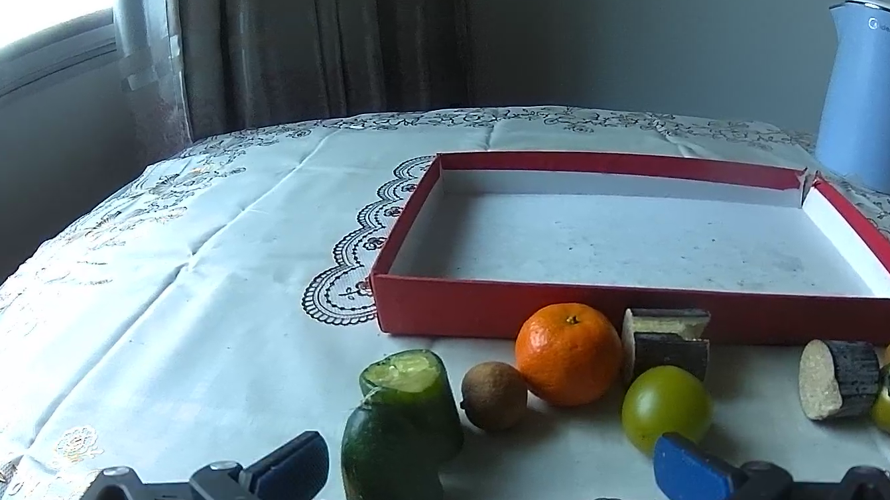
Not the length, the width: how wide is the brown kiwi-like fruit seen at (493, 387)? 2.5 centimetres.
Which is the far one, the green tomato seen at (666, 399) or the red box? The red box.
